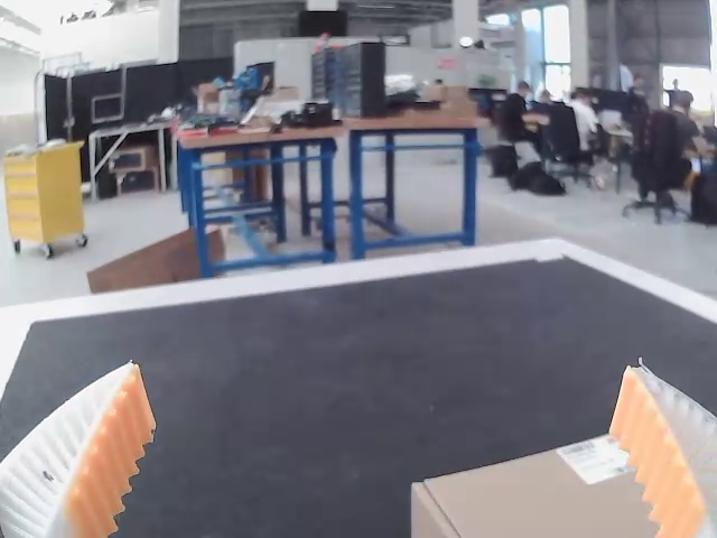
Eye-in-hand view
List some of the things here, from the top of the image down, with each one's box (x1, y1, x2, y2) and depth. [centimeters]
1. black storage cabinet: [336, 43, 387, 118]; 298.2 cm
2. brown cardboard box: [422, 83, 447, 102]; 347.9 cm
3. brown cardboard box: [441, 86, 477, 118]; 349.5 cm
4. black office chair: [544, 103, 593, 186]; 628.7 cm
5. black office chair: [623, 110, 691, 224]; 532.4 cm
6. blue metal workbench: [301, 117, 479, 259]; 323.7 cm
7. grey metal table: [89, 122, 176, 202]; 654.6 cm
8. blue metal workbench: [178, 129, 338, 278]; 382.9 cm
9. yellow tool cabinet: [4, 143, 87, 258]; 410.5 cm
10. black backpack: [490, 145, 518, 177]; 681.9 cm
11. black backpack: [509, 161, 566, 196]; 654.8 cm
12. brown cardboard box: [87, 230, 225, 294]; 299.9 cm
13. brown cardboard box: [411, 451, 659, 538]; 32.9 cm

